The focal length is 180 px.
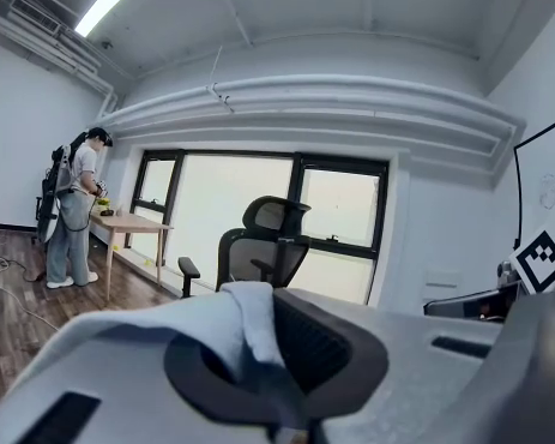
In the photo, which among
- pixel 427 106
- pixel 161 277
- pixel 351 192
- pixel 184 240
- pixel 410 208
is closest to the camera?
pixel 427 106

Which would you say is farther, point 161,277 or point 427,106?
point 161,277

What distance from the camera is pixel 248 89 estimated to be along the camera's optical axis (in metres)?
1.18

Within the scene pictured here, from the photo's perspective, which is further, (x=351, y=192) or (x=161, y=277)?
(x=161, y=277)

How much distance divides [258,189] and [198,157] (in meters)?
1.04

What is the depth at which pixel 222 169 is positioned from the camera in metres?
2.14

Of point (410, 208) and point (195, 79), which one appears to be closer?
point (410, 208)

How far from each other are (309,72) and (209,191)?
1.78 metres

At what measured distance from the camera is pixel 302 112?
1457mm

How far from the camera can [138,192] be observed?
2532 millimetres

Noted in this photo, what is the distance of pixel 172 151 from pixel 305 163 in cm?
201.3

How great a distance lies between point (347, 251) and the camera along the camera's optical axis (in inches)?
67.23

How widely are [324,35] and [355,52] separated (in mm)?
472

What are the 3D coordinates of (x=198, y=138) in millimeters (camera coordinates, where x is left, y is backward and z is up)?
(944, -1901, 981)

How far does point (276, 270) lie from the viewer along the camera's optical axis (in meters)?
0.91

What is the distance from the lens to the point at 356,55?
1330 mm

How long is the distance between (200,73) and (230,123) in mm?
990

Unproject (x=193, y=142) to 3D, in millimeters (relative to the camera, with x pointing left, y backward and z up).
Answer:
(1020, -1934, 954)

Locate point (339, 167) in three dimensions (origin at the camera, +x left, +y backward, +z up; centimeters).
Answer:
(-63.5, -172.8, 54.3)

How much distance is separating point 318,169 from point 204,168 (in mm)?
1463

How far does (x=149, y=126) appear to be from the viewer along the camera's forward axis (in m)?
2.11

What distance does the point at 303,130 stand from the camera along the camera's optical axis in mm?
1576

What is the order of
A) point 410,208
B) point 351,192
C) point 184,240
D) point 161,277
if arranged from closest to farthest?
point 410,208 < point 351,192 < point 161,277 < point 184,240
